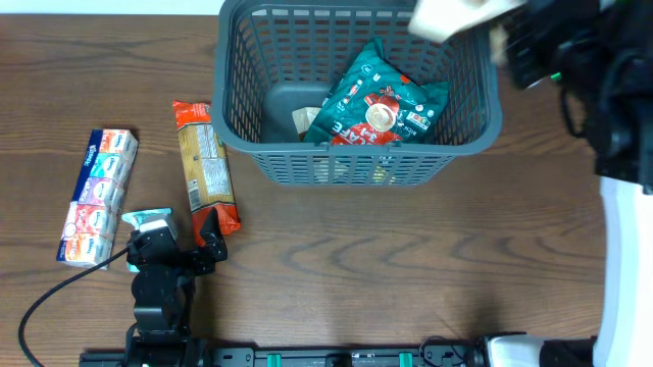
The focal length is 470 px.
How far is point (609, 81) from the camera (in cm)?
39.8
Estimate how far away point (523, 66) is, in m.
0.493
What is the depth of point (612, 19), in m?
0.375
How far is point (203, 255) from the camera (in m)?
0.708
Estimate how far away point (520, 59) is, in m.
0.485
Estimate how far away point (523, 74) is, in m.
0.500
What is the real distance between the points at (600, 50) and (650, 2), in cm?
7.3
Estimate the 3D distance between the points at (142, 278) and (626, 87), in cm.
56.9
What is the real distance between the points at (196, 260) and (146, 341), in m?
0.134
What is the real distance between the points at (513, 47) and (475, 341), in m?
0.475
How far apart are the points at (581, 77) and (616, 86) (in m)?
0.046
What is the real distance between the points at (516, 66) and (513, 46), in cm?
2.7
